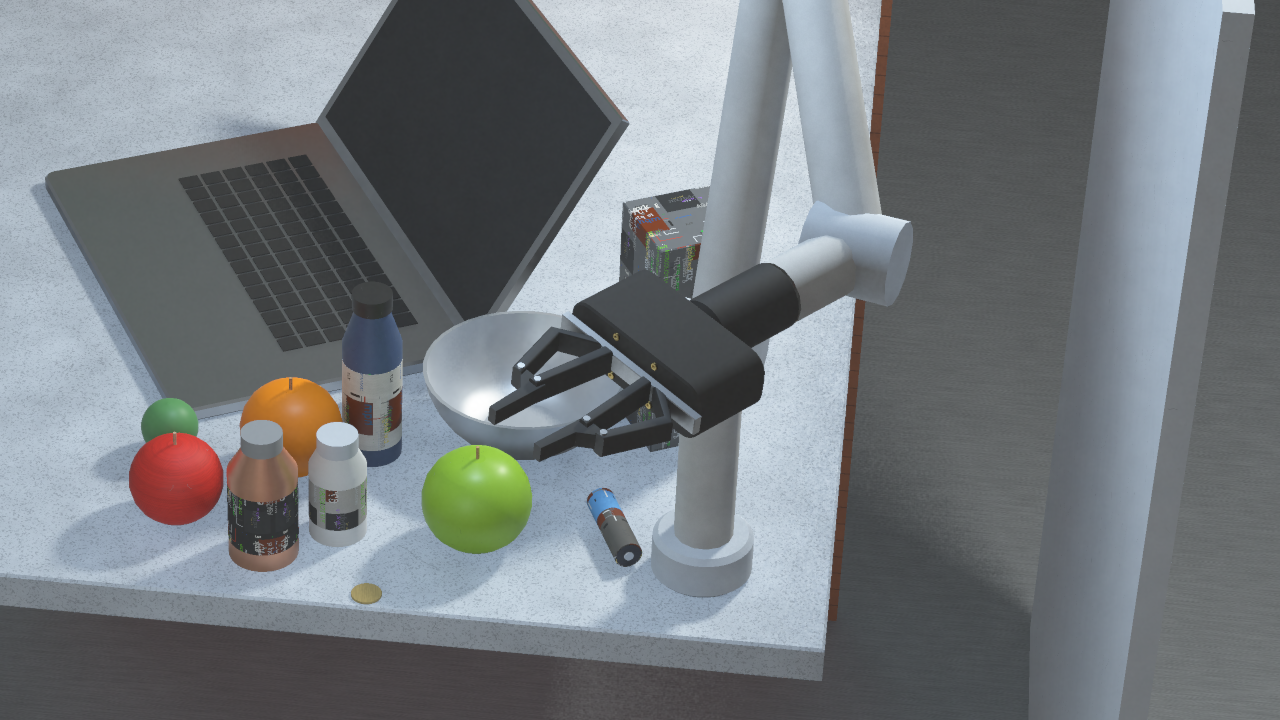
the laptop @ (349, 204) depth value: 3.1 m
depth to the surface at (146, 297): 3.0 m
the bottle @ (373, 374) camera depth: 2.8 m
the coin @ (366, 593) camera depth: 2.7 m
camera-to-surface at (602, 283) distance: 3.1 m
